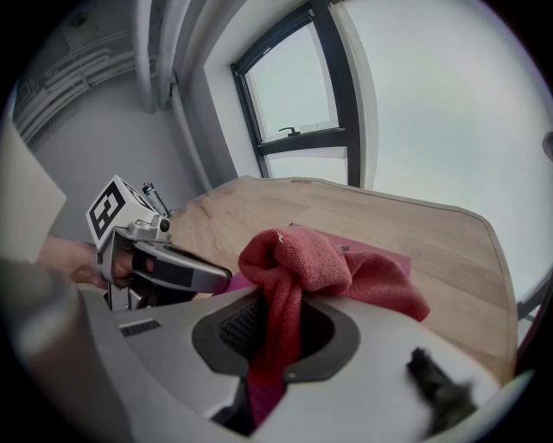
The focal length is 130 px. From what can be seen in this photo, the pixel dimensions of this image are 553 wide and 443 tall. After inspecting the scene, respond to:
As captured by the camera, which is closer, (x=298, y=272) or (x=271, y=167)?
(x=298, y=272)

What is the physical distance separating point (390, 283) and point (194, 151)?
1.862m

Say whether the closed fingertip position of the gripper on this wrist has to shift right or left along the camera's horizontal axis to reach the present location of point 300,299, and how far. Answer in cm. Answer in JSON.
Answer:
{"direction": "right", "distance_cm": 2.2}

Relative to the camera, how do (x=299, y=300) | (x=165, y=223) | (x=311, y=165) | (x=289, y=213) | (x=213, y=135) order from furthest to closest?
(x=213, y=135)
(x=311, y=165)
(x=289, y=213)
(x=165, y=223)
(x=299, y=300)

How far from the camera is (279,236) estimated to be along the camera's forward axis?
85 millimetres

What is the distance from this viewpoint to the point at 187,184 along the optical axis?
1657 mm

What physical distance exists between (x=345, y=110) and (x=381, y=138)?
0.786 ft

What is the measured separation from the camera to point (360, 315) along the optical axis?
0.050 m

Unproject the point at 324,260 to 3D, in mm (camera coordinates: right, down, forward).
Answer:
(31, 27, 82)

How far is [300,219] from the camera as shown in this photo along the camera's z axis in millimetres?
325

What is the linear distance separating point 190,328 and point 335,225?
0.286m

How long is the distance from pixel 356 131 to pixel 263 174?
0.961 meters

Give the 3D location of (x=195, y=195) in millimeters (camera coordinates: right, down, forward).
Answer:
(-1222, -378, 1733)

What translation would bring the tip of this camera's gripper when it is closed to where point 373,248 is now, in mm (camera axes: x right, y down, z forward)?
(117, -21, 23)

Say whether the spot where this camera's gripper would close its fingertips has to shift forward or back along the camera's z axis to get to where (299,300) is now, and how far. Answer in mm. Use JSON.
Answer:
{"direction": "back", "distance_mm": 29}

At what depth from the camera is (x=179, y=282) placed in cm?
10.2

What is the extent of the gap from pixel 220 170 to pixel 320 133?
119.1 centimetres

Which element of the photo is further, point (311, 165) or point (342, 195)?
point (311, 165)

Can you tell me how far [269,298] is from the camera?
3.35 inches

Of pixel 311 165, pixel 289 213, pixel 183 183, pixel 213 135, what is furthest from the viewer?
pixel 183 183

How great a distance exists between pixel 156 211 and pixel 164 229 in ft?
2.637

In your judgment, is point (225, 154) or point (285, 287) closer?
point (285, 287)

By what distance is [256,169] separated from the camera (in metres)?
1.260

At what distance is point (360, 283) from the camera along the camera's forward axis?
0.288ft

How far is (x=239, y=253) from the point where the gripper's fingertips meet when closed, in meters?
0.191

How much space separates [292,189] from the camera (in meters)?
0.508

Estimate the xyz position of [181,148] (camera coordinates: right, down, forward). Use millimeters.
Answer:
(-1300, -976, 1396)
